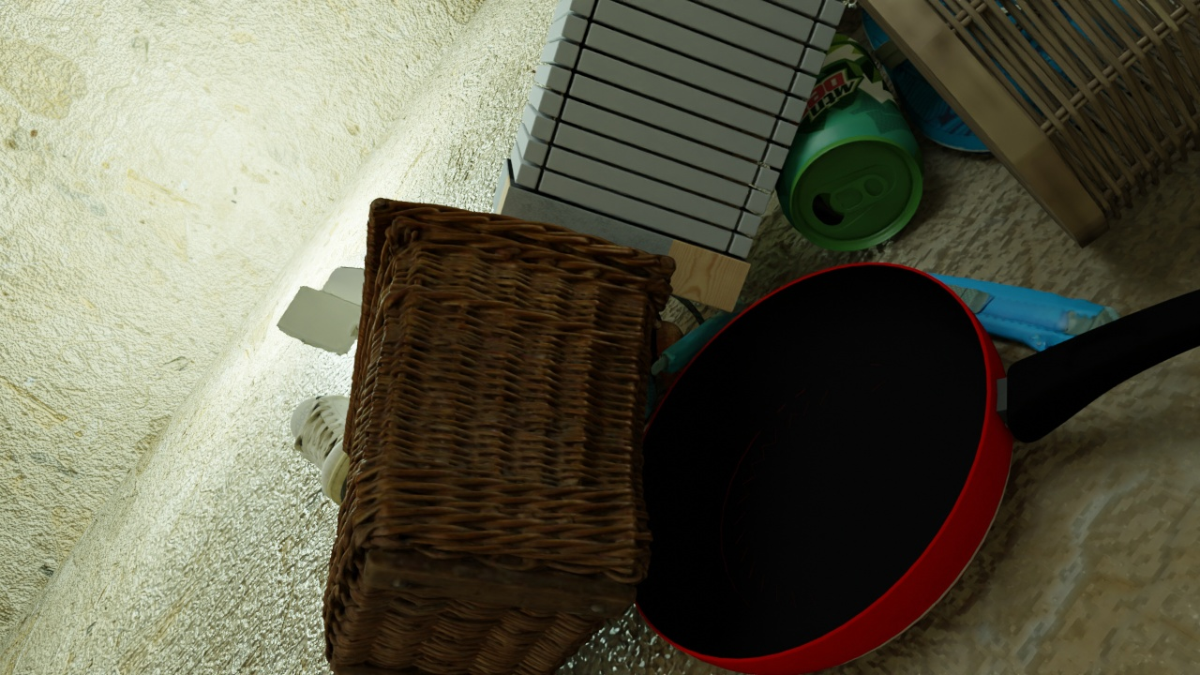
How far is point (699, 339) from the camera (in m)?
0.518
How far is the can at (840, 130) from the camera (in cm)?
53.5
